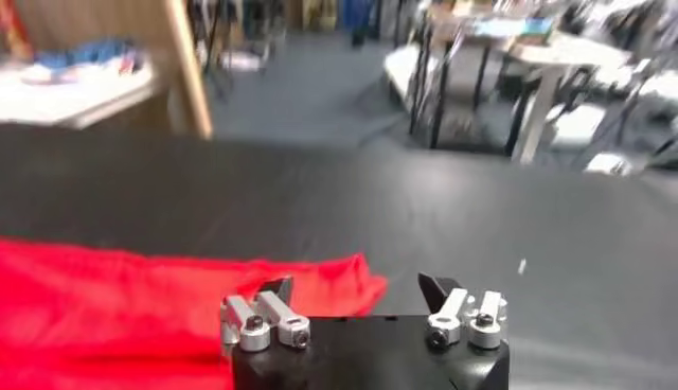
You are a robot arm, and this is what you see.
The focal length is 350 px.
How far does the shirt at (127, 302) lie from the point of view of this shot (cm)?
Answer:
32.0 cm
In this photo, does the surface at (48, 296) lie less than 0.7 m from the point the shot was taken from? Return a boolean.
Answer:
True
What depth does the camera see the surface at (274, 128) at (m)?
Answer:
2.927 m
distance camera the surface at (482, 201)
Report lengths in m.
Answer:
0.499 m
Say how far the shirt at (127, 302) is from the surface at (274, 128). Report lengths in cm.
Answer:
272.2 cm
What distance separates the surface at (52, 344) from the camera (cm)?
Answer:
28.3 cm
